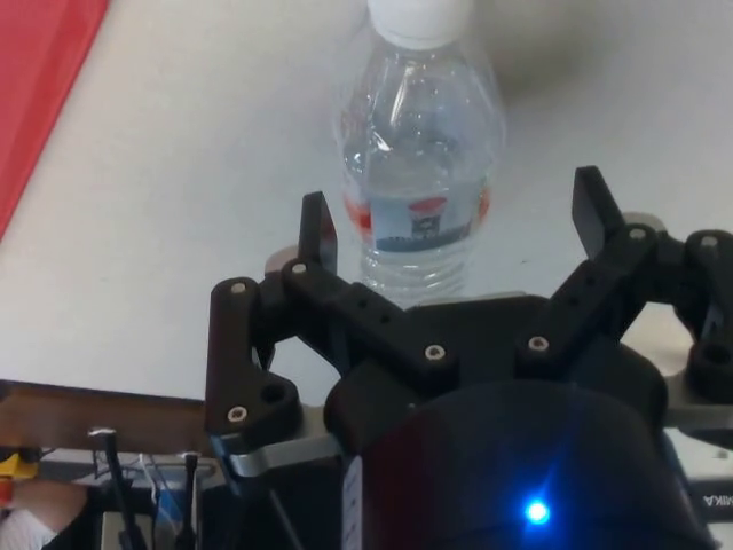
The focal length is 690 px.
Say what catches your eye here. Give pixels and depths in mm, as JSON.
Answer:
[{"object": "bottle", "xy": [420, 149], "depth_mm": 236}]

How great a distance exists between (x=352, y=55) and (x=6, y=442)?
1.121 meters

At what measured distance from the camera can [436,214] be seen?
26.4 cm

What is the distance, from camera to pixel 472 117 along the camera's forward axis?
0.763ft

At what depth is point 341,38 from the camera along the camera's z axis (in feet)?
0.869

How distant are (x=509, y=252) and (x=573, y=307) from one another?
0.312m

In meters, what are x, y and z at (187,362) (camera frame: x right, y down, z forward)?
(-0.168, 0.069, 0.647)

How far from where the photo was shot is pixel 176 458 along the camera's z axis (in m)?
1.385

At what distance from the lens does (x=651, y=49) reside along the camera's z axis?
0.278 m

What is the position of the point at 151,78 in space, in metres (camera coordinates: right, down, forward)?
(-0.087, -0.084, 0.282)

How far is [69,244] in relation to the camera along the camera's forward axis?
0.416 meters

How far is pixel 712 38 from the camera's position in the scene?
27.3cm

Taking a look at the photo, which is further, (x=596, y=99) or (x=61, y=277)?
(x=61, y=277)

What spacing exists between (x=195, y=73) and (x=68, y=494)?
5.648ft

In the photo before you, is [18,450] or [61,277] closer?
[61,277]

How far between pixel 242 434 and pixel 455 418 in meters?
0.045

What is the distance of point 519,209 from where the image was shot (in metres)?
0.394

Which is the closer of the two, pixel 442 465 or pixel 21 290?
pixel 442 465
